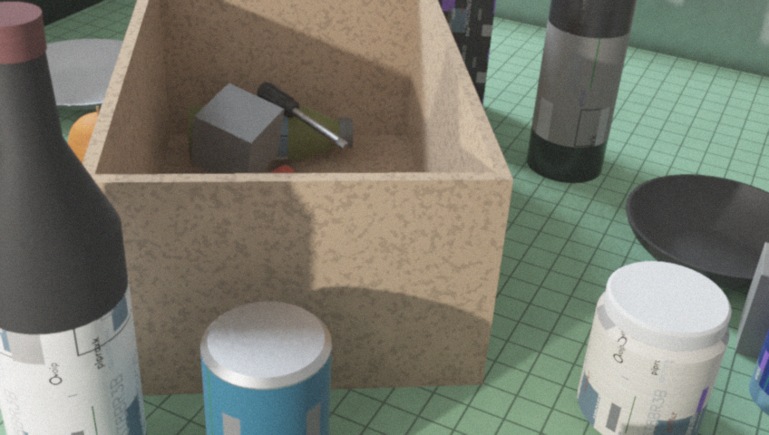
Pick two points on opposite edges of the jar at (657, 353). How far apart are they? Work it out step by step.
Physical span ~ 8.1 cm
Endpoints: (589, 338), (719, 367)
Span in the image = sqrt((719 - 589)**2 + (367 - 338)**2) = 133 px
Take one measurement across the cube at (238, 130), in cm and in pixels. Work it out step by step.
Physical span ~ 7.9 cm
Endpoints: (193, 124), (280, 137)
Span in the image = sqrt((280 - 193)**2 + (137 - 124)**2) = 88 px
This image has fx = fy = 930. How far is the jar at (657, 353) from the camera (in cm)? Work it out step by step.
Distance = focal length * physical span / span in the image = 930 * 8.1 / 133 = 56.6 cm
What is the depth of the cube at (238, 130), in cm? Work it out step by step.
Distance = focal length * physical span / span in the image = 930 * 7.9 / 88 = 83.5 cm
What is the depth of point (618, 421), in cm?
60.7
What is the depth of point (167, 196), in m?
0.553
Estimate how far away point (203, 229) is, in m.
0.569
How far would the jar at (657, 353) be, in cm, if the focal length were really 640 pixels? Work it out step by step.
Distance = focal length * physical span / span in the image = 640 * 8.1 / 133 = 39.0 cm
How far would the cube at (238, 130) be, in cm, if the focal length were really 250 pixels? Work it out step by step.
Distance = focal length * physical span / span in the image = 250 * 7.9 / 88 = 22.4 cm
